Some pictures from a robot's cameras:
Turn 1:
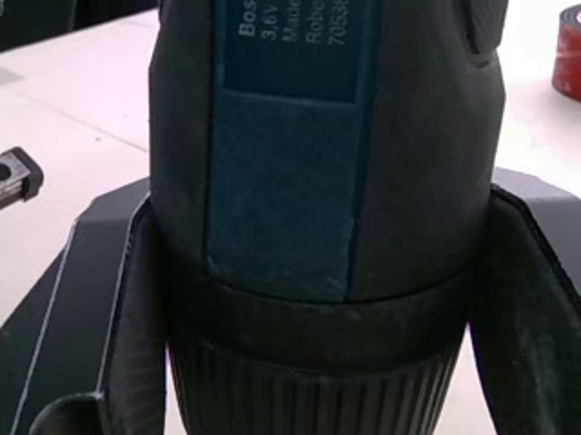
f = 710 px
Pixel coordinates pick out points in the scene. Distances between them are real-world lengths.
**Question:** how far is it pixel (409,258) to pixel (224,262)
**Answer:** around 1.9 cm

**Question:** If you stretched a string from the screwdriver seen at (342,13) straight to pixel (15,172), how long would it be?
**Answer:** around 11.8 cm

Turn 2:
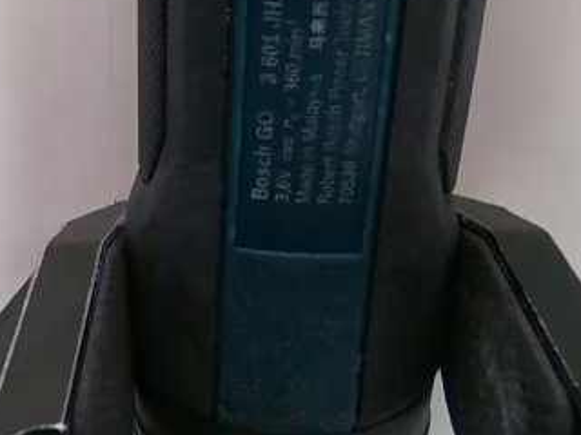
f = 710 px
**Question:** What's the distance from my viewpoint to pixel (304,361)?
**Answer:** around 7.5 cm

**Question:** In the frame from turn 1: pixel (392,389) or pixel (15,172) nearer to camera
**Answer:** pixel (392,389)

